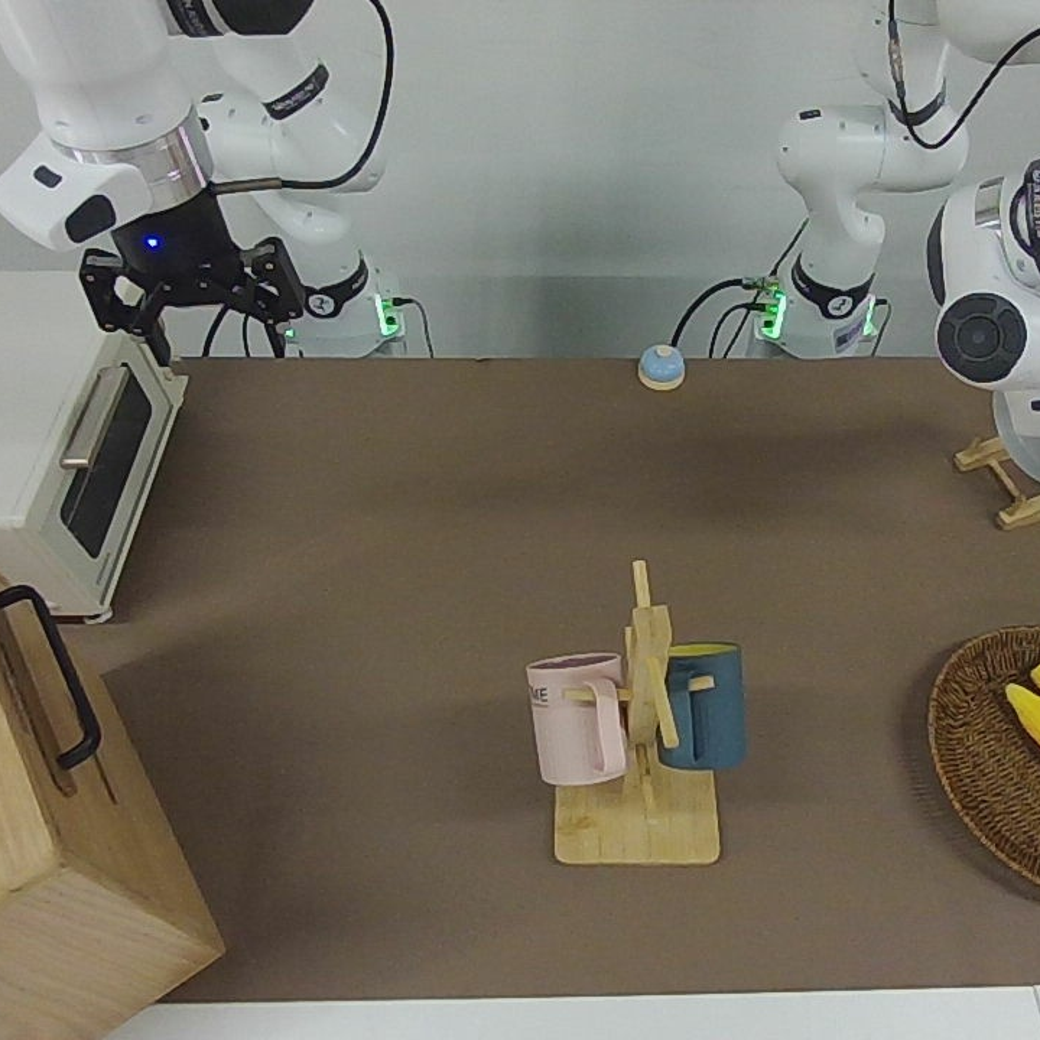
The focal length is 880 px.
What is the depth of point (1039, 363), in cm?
70.8
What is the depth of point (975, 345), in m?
0.707
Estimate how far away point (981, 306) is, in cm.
69.6
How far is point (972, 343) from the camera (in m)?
0.709
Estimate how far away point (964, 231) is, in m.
0.728
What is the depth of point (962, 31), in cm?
77.5
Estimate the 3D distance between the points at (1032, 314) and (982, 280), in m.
0.046
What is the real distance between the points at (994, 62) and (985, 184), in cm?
15.2
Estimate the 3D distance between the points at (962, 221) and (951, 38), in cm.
19.9
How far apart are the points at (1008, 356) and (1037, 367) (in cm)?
3.5
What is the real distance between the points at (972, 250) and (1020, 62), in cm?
20.7
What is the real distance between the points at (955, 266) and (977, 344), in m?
0.073
